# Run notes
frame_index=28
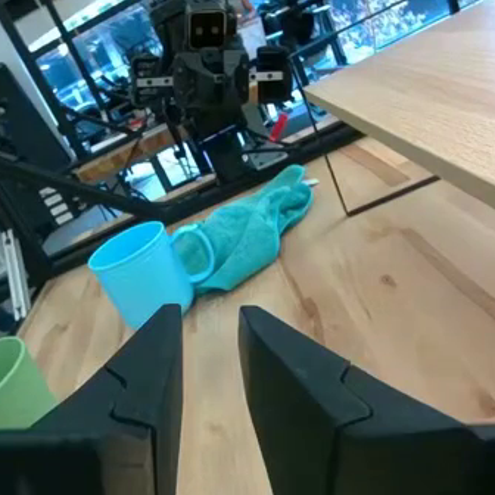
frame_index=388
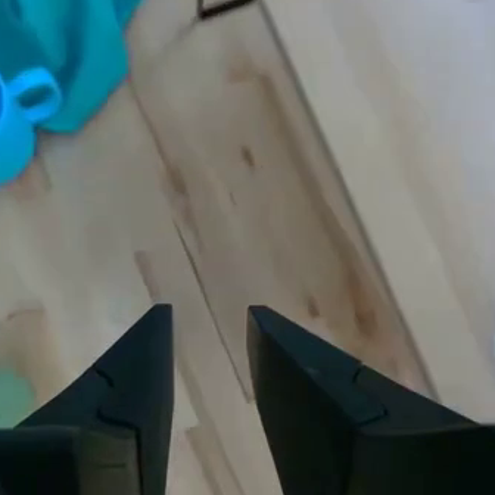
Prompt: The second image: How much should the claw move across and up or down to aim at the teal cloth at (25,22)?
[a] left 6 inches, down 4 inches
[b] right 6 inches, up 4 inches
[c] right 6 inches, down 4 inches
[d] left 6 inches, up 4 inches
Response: d

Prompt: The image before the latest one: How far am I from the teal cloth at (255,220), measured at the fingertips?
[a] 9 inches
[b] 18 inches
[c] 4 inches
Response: b

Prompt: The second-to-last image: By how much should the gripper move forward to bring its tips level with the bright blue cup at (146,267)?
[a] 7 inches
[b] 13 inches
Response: b

